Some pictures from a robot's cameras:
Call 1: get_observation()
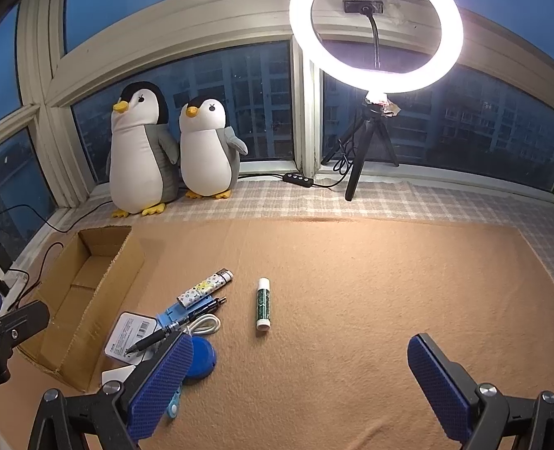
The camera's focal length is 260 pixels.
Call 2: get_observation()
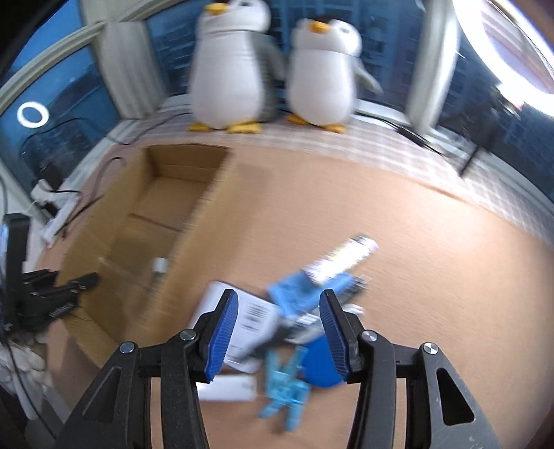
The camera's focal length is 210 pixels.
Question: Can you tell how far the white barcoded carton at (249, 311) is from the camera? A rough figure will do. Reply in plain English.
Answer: The white barcoded carton at (249, 311) lies at roughly 18cm from the camera.

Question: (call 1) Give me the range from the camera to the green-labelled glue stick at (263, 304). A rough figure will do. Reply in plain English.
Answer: The distance between the lens and the green-labelled glue stick at (263, 304) is 29cm.

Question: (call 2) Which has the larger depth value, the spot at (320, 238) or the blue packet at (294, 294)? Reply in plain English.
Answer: As for the spot at (320, 238) and the blue packet at (294, 294), the farther away is the spot at (320, 238).

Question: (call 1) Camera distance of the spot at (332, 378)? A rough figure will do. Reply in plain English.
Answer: The spot at (332, 378) lies at roughly 22cm from the camera.

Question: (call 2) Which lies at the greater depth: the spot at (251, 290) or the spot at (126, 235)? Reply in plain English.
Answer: Between the spot at (251, 290) and the spot at (126, 235), the one lying at greater depth is the spot at (126, 235).

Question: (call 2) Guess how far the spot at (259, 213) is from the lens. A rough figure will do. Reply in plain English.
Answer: From the lens, the spot at (259, 213) is about 26cm away.

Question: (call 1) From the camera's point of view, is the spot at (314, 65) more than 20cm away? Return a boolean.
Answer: True

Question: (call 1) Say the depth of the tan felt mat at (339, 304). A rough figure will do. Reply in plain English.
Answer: The camera sees the tan felt mat at (339, 304) at a depth of 30cm.

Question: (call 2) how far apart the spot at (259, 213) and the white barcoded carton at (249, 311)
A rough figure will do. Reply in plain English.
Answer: A string stretched from the spot at (259, 213) to the white barcoded carton at (249, 311) would measure 12cm.

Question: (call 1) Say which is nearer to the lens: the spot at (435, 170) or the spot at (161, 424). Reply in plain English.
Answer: Of the spot at (161, 424) and the spot at (435, 170), the one nearer the lens is the spot at (161, 424).

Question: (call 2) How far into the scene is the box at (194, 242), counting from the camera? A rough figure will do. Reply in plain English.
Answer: Relative to the camera, the box at (194, 242) sits at a depth of 18cm.

